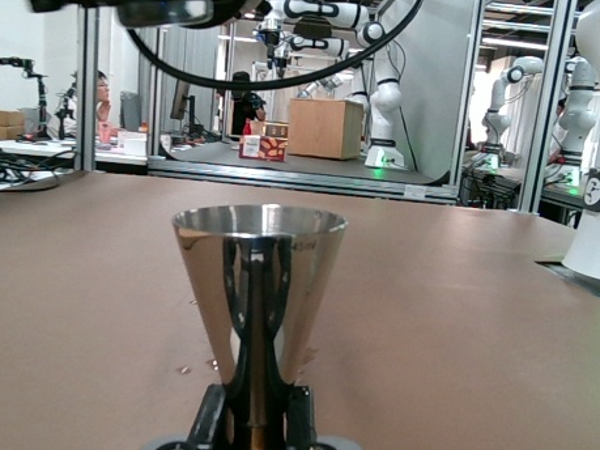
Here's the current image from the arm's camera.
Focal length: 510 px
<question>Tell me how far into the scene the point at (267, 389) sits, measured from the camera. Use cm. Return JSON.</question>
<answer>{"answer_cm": 12.7}</answer>
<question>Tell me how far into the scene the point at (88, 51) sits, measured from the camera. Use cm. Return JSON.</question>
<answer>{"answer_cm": 126.2}</answer>
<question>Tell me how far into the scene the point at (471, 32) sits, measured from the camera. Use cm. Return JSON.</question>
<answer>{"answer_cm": 189.2}</answer>
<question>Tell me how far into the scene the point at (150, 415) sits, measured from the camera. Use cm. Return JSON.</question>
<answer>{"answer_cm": 28.6}</answer>
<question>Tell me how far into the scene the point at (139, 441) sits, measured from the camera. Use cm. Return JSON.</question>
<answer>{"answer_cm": 26.3}</answer>
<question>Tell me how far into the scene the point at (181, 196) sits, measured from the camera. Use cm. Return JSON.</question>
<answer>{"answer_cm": 108.6}</answer>
